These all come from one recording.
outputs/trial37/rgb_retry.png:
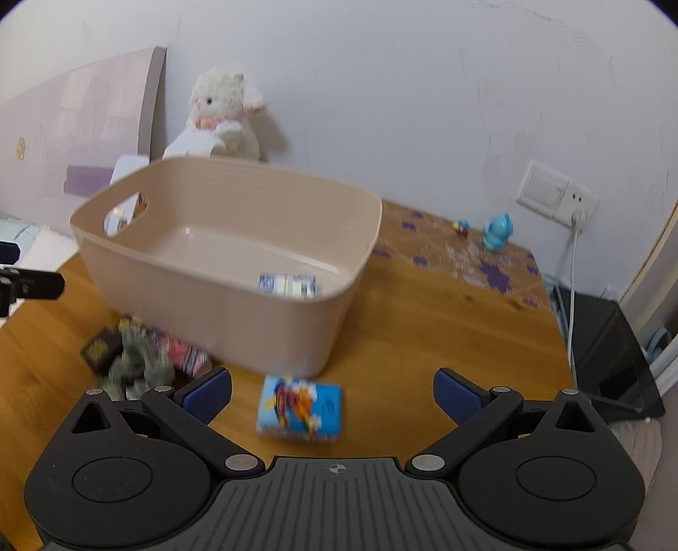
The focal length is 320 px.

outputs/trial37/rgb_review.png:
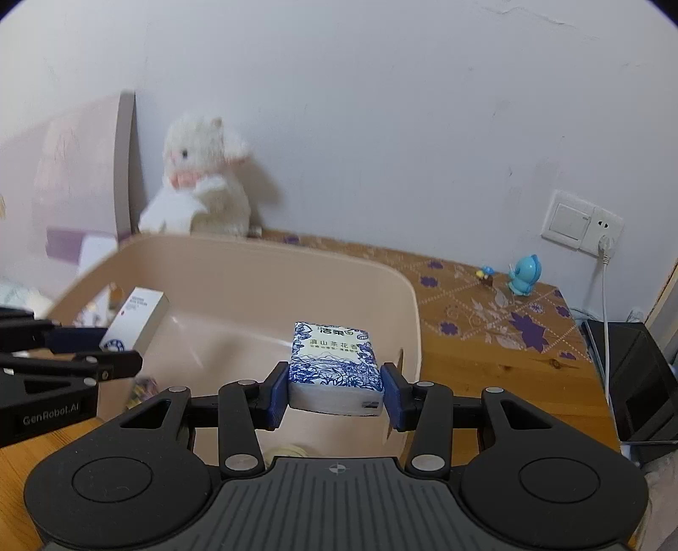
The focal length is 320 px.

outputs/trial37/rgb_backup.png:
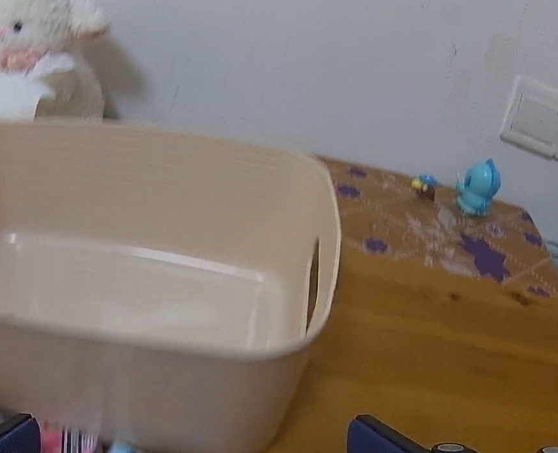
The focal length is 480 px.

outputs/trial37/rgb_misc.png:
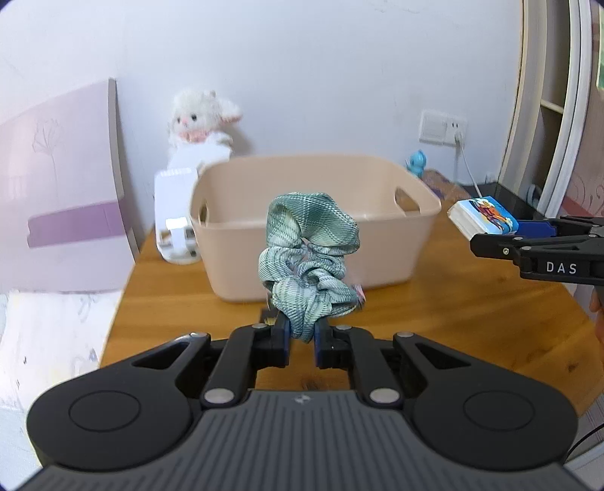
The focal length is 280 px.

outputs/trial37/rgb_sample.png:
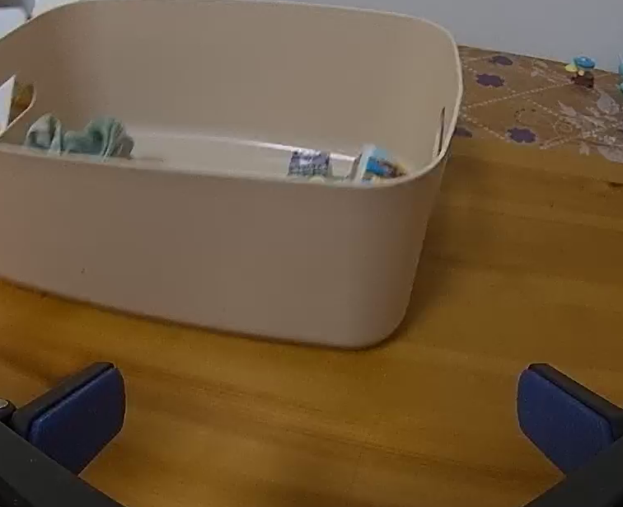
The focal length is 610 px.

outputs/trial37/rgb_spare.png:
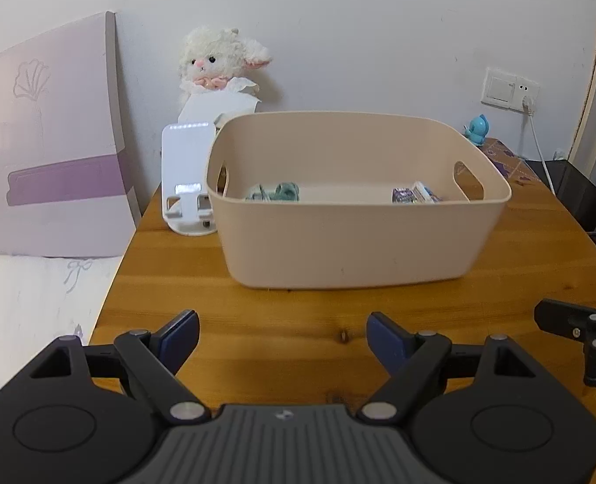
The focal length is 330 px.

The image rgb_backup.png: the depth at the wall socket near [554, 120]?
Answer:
~55.6 cm
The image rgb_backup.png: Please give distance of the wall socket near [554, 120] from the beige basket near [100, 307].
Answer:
~58.6 cm
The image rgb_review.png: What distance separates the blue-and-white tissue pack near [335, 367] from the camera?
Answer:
~13.3 cm
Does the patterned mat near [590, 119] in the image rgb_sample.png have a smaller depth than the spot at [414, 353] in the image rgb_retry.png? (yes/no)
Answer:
no
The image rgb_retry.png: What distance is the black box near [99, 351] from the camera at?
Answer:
~22.8 cm
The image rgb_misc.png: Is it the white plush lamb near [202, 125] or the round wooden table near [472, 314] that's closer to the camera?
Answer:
the round wooden table
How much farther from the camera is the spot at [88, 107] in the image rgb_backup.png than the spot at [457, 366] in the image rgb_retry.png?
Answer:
20.6 cm
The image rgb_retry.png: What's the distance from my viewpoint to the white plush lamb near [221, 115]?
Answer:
~45.7 cm
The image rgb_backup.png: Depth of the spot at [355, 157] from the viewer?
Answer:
~62.9 cm
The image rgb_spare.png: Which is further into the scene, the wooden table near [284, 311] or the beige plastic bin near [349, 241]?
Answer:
the wooden table
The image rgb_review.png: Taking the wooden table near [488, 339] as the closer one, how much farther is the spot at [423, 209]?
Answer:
~11.1 cm
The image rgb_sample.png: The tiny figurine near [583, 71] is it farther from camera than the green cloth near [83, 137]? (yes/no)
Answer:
yes
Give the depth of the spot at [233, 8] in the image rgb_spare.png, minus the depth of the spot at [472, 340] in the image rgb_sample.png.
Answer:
15.6 cm
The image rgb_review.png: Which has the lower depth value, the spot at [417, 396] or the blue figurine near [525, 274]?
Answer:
the spot at [417, 396]
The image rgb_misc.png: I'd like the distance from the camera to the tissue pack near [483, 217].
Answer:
~20.8 cm
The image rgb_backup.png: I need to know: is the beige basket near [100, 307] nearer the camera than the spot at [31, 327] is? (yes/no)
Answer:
no
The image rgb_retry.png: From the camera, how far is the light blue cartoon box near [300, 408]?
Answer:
~24.1 cm
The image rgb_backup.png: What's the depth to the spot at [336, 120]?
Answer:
~60.6 cm
